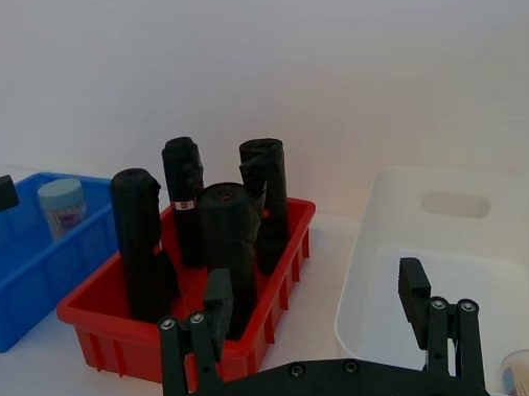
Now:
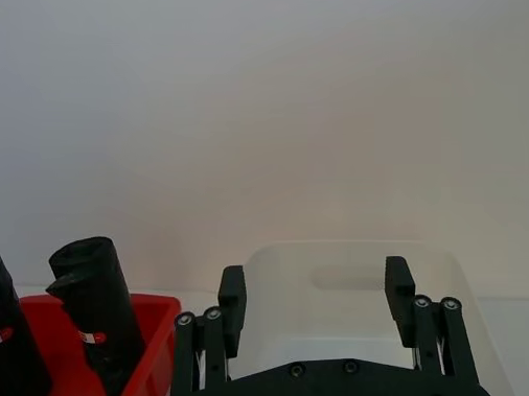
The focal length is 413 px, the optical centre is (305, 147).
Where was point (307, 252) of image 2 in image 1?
[421, 178]
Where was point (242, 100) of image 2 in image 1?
[379, 50]
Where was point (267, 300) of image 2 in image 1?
[383, 213]
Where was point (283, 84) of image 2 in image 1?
[417, 38]
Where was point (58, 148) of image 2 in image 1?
[221, 80]
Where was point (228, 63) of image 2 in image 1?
[373, 17]
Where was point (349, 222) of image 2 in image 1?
[455, 163]
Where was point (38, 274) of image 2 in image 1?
hidden
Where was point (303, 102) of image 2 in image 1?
[431, 55]
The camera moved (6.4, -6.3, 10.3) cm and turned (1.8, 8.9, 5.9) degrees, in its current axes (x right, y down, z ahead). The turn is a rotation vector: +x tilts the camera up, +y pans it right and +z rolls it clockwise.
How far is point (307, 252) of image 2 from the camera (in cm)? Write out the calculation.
Match in image 1: (421, 178)
Lens distortion: small
Without the rotation = (421, 178) rotated by (-1.8, -8.9, -5.9) degrees = (358, 181)
Shift in y = 181 - 252 = -71 px
Pixels from centre = 181 - 147 = 34 px
Depth = (focal length × move down - pixels from centre × move ahead) / shift = (413 × (-6.3) - 34 × 10.3) / (-71) = (-2601.9 - 350.2) / (-71) = -2952.1 / (-71) = 41.6 cm
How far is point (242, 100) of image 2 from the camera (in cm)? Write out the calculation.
Match in image 1: (379, 50)
Lens distortion: small
Without the rotation = (379, 50) rotated by (-1.8, -8.9, -5.9) degrees = (304, 61)
Shift in x = 304 - 242 = 62 px
Pixels from centre = 304 - 305 = -1 px
Depth = (focal length × move right - pixels from centre × move ahead) / shift = (413 × 6.4 - (-1) × 10.3) / 62 = (2643.2 - (-10.3)) / 62 = 2653.5 / 62 = 42.8 cm
